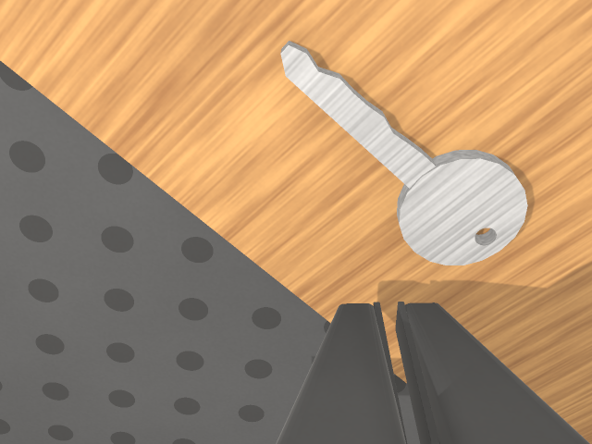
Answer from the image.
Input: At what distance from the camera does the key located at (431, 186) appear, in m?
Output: 0.101 m
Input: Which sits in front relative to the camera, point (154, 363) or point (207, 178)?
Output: Point (207, 178)
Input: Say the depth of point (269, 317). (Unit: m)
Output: 0.124 m
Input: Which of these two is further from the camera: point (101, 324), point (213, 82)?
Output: Point (101, 324)
